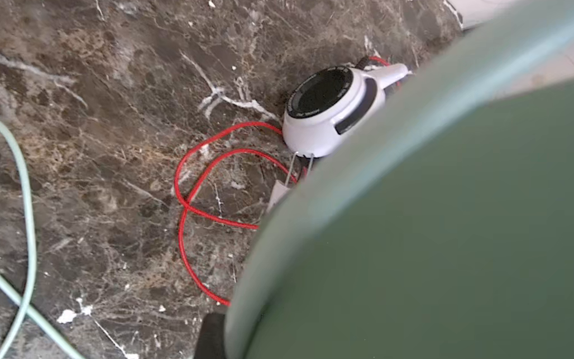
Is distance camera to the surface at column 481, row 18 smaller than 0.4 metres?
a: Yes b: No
b
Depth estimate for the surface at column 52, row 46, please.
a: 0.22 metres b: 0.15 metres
a
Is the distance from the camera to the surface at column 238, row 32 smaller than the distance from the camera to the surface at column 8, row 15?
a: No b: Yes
a
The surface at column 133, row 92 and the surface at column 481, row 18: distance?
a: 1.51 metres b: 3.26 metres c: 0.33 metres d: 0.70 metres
d
